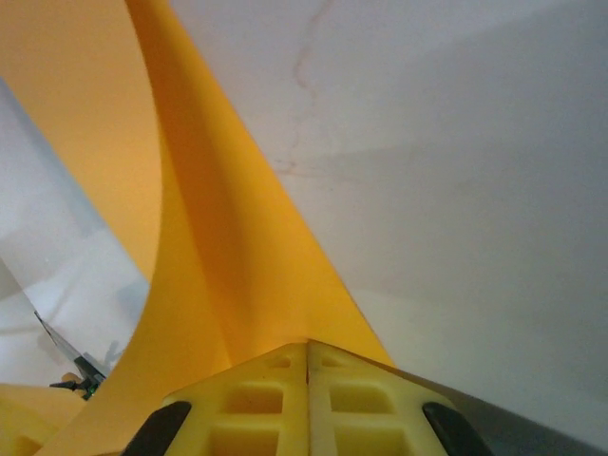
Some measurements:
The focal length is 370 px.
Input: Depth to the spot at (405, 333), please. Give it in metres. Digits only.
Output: 0.069
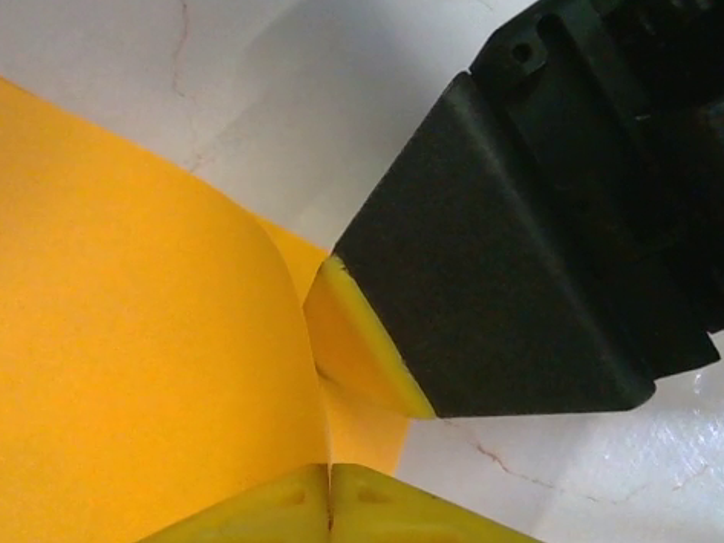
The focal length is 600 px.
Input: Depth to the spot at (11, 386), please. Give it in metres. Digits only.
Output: 0.109
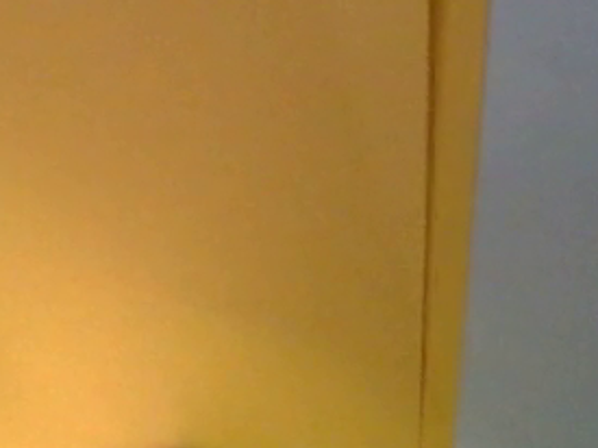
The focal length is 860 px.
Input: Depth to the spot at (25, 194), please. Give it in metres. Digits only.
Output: 0.092
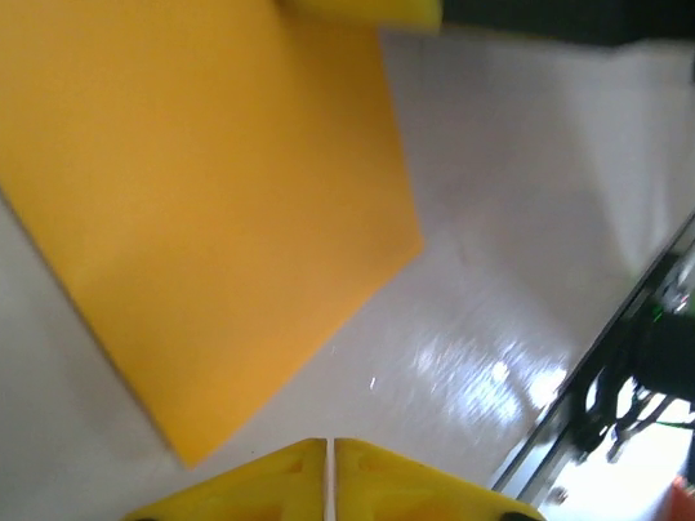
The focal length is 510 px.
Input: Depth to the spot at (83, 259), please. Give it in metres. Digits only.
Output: 0.091
